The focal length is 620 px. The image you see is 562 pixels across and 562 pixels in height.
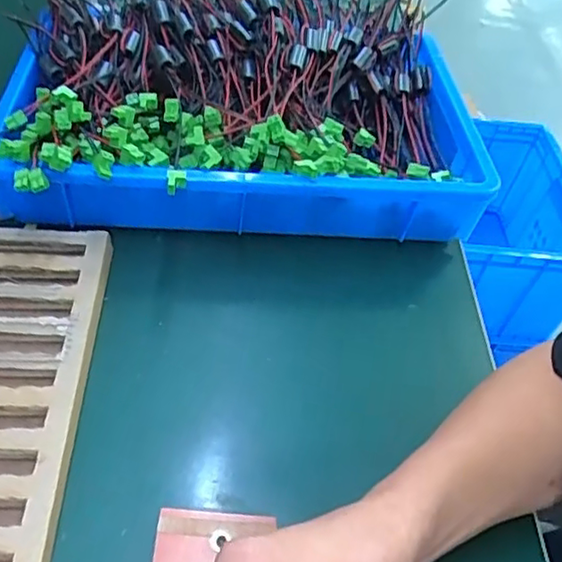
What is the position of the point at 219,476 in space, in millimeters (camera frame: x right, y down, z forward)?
(-41, 129, 411)

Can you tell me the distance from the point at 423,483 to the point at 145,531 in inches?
6.76

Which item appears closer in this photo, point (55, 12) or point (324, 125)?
point (324, 125)

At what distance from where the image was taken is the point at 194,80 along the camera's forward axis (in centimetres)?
55.8

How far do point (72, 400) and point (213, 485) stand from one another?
10.8 centimetres

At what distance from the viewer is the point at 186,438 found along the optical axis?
42.4 centimetres

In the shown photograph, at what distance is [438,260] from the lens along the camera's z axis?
57.1cm

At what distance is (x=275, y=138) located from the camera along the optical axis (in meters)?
0.505

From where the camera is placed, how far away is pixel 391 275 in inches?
21.97

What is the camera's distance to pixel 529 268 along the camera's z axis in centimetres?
100.0

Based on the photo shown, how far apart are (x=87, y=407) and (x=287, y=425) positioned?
0.144 metres

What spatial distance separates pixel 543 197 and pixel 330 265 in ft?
2.571

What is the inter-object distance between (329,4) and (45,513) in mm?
534

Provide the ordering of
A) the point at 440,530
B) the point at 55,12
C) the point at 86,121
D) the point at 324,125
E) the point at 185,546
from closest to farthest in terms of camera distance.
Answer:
the point at 440,530, the point at 185,546, the point at 86,121, the point at 324,125, the point at 55,12

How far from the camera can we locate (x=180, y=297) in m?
0.501

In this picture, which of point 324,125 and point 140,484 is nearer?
point 140,484

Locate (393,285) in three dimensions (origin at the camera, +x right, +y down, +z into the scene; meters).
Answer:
(0.098, 0.003, 0.553)

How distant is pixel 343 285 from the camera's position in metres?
0.543

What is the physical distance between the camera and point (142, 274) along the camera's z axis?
0.513m

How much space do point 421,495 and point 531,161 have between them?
1.018 metres

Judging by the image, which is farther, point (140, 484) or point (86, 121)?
point (86, 121)

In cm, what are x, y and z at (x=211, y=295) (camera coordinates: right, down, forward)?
(-5.7, 1.2, 51.0)

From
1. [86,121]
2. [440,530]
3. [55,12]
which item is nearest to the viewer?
[440,530]
